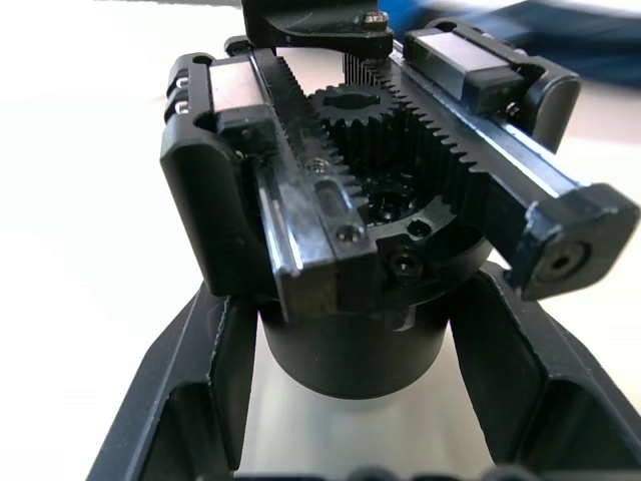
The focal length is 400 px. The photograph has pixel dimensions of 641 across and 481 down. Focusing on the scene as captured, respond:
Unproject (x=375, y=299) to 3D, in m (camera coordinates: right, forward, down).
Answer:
(0.008, 0.060, 0.009)

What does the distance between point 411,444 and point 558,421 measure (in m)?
0.049

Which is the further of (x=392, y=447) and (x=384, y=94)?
(x=392, y=447)

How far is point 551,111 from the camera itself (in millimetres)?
64

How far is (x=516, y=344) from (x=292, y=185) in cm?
4.5

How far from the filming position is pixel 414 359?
0.288ft

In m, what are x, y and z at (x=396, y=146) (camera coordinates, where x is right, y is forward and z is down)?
(0.014, 0.072, -0.017)

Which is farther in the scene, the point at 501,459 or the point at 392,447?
the point at 392,447

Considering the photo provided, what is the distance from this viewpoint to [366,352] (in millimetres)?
79

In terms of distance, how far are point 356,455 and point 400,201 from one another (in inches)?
2.69

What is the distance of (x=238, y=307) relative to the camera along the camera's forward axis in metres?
0.072

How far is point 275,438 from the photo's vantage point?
101 mm

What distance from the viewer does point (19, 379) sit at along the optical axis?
4.57 inches

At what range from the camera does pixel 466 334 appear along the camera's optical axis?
3.21 inches

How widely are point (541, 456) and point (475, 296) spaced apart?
2.8 cm

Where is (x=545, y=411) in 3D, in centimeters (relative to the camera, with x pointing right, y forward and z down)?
(3.5, 6.1, 2.7)

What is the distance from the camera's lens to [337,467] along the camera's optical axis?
98mm

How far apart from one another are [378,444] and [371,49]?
94mm

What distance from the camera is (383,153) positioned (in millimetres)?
72

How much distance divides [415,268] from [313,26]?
0.170ft
